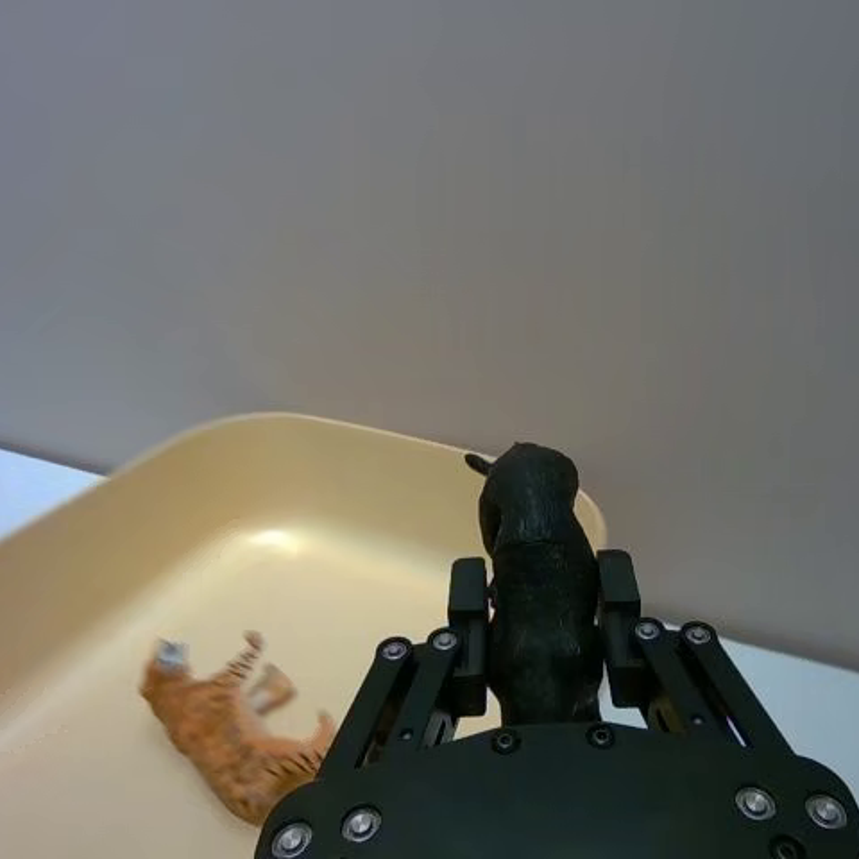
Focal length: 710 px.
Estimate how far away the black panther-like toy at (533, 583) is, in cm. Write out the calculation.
Real size ≈ 2.4 cm
Edge pixels: (490, 588), (597, 578)
Apparent size = √((597 - 490)² + (588 - 578)²) = 107 px
Distance from the camera = focal length × real size / apparent size = 710 × 2.4 / 107 = 15.9 cm
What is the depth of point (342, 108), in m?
0.298
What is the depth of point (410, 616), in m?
0.372
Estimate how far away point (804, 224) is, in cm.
25.3
